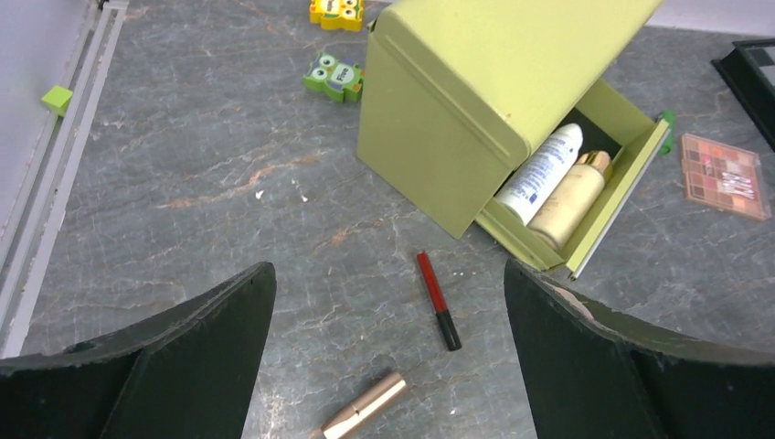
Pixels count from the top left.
If the robot picked up the white bottle at (528, 187), it would carry it to the rose-gold tube at (366, 404) by moving it to the left in the frame.
The white bottle at (528, 187) lies, in relation to the owl block at (334, 75), on the right side of it in the image.
In the photo, the owl block at (334, 75) appears, relative to the tan bottle at (560, 214), more to the left.
Sliding the rose-gold tube at (366, 404) over to the owl block at (334, 75) would move it in the image in this vertical direction: up.
